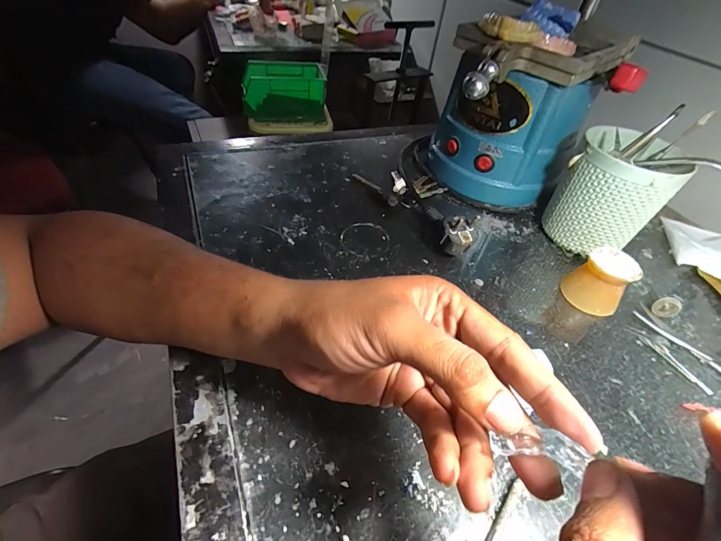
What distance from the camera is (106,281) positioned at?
9.29 inches

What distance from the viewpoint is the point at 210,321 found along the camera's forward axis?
20.5 centimetres

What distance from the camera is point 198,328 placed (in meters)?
0.21

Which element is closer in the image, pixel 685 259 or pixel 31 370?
pixel 685 259

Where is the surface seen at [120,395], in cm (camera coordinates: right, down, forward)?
(-67.0, 35.0, 98.6)

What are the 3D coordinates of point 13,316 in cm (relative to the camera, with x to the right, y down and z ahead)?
(-23.6, 3.1, 24.0)

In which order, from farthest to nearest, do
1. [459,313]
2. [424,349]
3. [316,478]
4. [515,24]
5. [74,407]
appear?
[74,407], [515,24], [316,478], [459,313], [424,349]

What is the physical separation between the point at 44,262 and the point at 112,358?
0.98m

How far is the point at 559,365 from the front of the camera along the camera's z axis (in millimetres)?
290

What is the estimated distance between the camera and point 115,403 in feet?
3.19

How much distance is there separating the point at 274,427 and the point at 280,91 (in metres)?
0.68

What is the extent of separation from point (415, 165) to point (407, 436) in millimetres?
392

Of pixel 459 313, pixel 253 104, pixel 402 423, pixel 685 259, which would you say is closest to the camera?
pixel 459 313

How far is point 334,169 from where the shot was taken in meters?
0.46

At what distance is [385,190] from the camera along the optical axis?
0.43 m

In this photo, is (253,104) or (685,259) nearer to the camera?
(685,259)

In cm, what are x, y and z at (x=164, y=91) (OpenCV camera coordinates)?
(-70.3, -64.4, 126.9)

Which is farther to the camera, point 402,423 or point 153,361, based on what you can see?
point 153,361

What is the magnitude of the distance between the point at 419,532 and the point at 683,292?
0.37 m

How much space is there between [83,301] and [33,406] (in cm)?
105.1

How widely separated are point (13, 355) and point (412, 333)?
1379 millimetres

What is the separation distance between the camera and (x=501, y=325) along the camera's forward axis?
16.9 centimetres

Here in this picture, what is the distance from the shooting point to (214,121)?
96.9 cm
